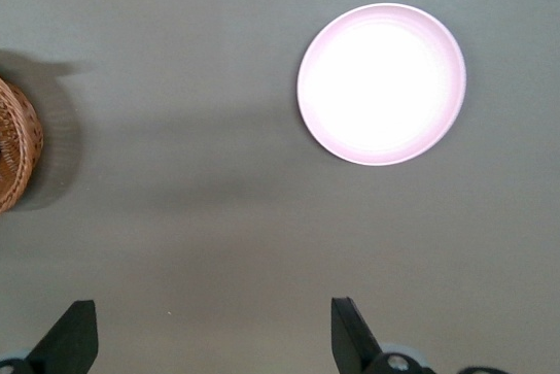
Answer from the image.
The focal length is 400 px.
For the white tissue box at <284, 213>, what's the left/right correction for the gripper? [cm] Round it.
can't see any white tissue box
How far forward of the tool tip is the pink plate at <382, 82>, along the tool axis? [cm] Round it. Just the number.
35
